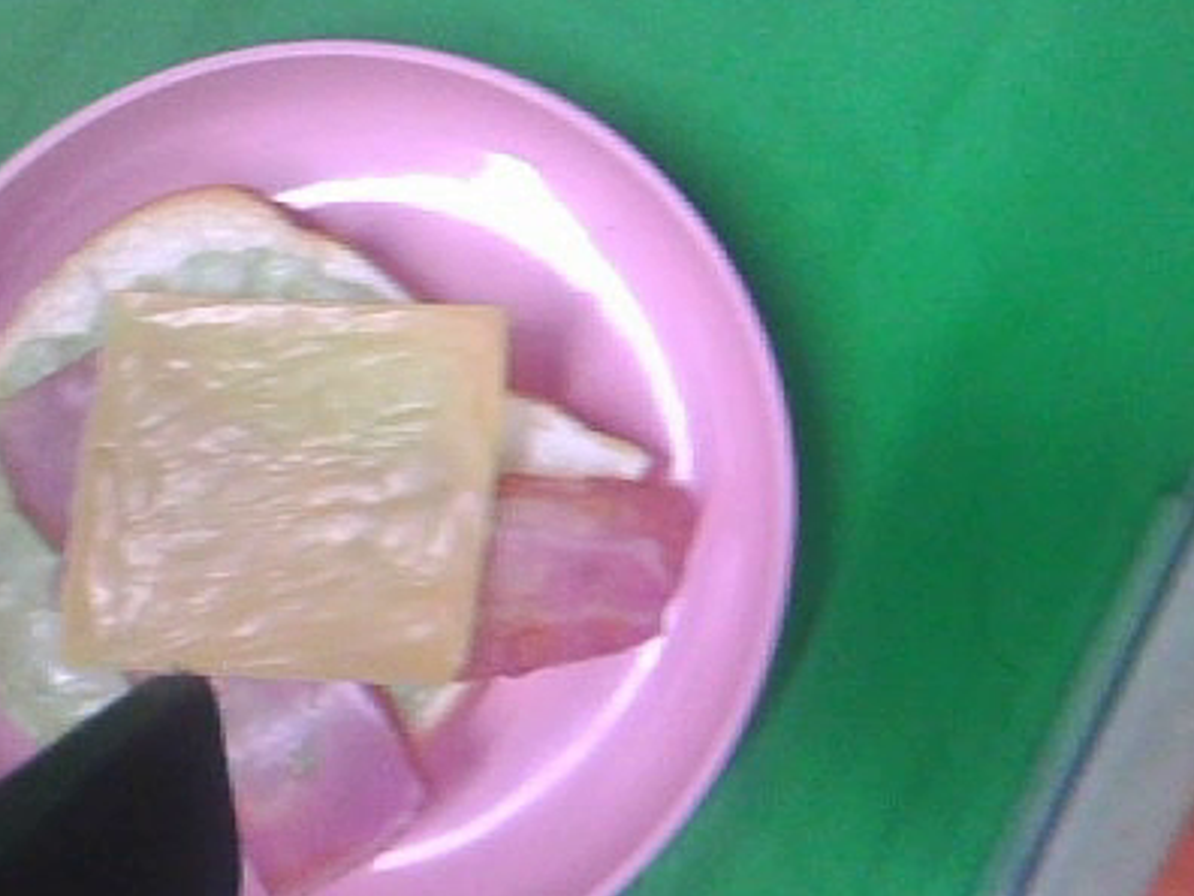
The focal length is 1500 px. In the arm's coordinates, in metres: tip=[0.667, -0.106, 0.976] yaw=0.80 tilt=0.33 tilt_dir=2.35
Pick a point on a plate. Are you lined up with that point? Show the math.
Plate: pixel (495, 194)
Going straight down, the gripper lands at: (730, 471)
Error right in the picture ≈ -0.055 m
Error up in the picture ≈ 0.064 m
Picture right, in the arm's axes = (cos(yaw), sin(yaw)) = (cos(0.80), sin(0.80)) = (0.697, 0.717)
Picture up, in the arm's axes = (-sin(yaw), cos(yaw)) = (-0.717, 0.697)
Move = error right × picture right + error up × picture up = -0.055 × (0.697, 0.717) + 0.064 × (-0.717, 0.697) = (-0.084, 0.005) m
Target = tip + move = (0.667, -0.106) + (-0.084, 0.005) = (0.583, -0.101) m
Length of the move = √((-0.084)² + 0.005²) = 0.084 m
Lined up (within 0.02 m)? 0.084 ≥ 0.02, so no
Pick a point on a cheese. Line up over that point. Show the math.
Cheese: pixel (287, 478)
Going straight down, the gripper lands at: (730, 471)
Error right in the picture ≈ -0.097 m
Error up in the picture ≈ -0.001 m
Picture right, in the arm's axes = (cos(yaw), sin(yaw)) = (cos(0.80), sin(0.80)) = (0.697, 0.717)
Picture up, in the arm's axes = (-sin(yaw), cos(yaw)) = (-0.717, 0.697)
Move = error right × picture right + error up × picture up = -0.097 × (0.697, 0.717) + (-0.001) × (-0.717, 0.697) = (-0.067, -0.070) m
Target = tip + move = (0.667, -0.106) + (-0.067, -0.070) = (0.600, -0.176) m
Length of the move = √((-0.067)² + (-0.070)²) = 0.097 m
Already lined up (within 0.02 m)? 0.097 ≥ 0.02, so no
